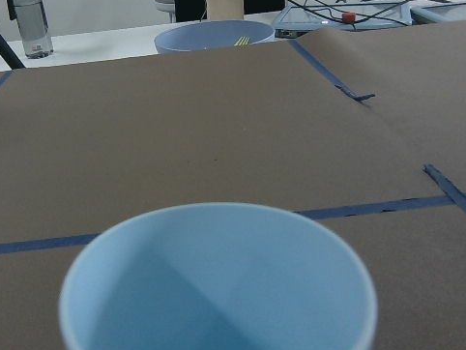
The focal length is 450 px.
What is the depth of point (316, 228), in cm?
15.8
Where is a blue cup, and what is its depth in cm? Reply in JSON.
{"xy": [209, 280], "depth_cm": 17.7}
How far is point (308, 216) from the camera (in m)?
0.281
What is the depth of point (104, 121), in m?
0.447
